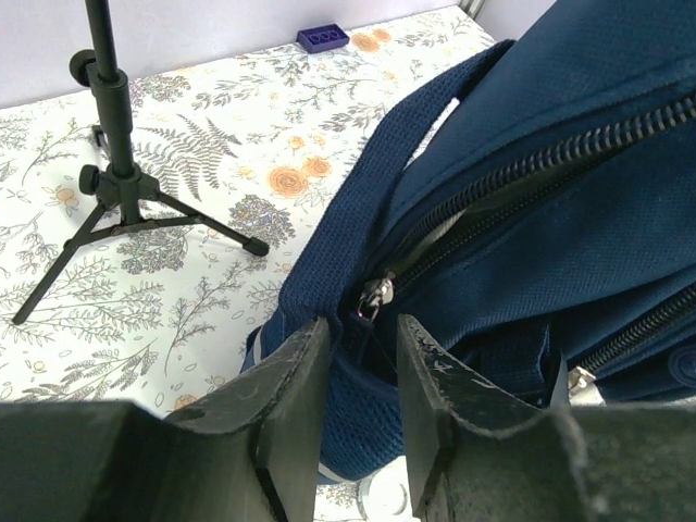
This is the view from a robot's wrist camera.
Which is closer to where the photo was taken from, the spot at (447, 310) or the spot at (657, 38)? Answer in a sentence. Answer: The spot at (657, 38) is nearer the lens.
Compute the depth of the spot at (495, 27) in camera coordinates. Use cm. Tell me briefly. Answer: Approximately 78.9 cm.
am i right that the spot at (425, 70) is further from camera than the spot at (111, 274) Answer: yep
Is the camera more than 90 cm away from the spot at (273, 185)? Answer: nope
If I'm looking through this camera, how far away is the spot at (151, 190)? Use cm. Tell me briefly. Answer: About 34.7 cm from the camera.
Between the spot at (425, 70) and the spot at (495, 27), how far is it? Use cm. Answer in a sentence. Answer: It comes to 23.3 cm.
